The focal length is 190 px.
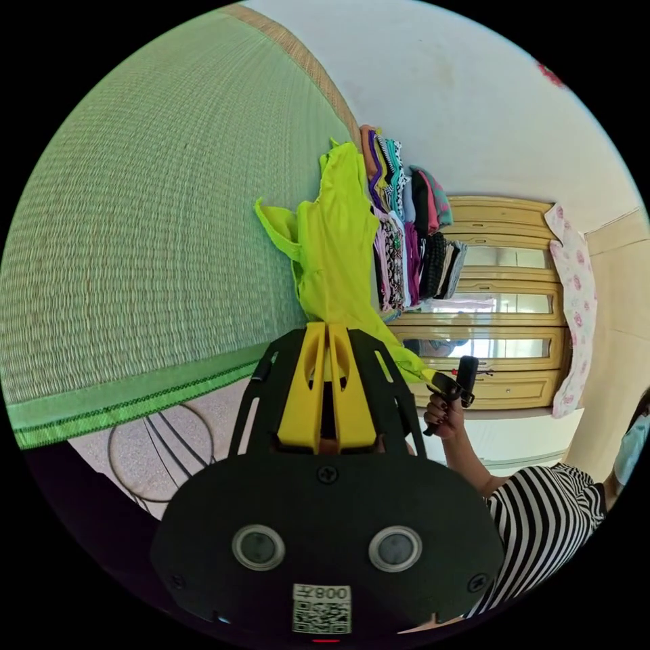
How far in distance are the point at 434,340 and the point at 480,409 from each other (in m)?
0.88

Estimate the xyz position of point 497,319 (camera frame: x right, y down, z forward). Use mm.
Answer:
(1432, -98, 1221)

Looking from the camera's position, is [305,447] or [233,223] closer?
[305,447]

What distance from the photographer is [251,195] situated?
169 millimetres

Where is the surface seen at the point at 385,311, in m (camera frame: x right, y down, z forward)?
(0.241, -0.081, 0.760)

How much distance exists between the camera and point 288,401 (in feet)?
0.24

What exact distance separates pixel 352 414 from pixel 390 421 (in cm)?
1.5

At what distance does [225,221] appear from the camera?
0.481 feet

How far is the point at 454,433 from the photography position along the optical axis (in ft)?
1.04

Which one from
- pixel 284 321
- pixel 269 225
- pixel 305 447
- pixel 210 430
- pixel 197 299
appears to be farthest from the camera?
pixel 210 430

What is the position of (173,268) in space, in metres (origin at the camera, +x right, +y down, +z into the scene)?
(-0.115, -0.047, 0.112)

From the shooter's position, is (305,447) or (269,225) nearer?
(305,447)

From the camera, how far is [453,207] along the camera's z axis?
119.7 cm

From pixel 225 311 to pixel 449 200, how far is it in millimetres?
1916

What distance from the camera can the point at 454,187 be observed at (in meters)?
1.09

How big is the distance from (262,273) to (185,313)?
95 mm

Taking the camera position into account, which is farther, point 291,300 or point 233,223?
point 291,300

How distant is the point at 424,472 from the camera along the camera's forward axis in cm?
4.5

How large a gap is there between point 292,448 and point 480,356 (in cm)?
188.2

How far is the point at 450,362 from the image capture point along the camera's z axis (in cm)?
148.5

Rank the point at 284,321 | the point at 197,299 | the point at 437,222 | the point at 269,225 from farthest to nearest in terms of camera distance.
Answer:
1. the point at 437,222
2. the point at 284,321
3. the point at 269,225
4. the point at 197,299

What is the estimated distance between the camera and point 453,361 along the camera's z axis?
1473mm

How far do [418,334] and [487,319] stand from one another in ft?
2.07
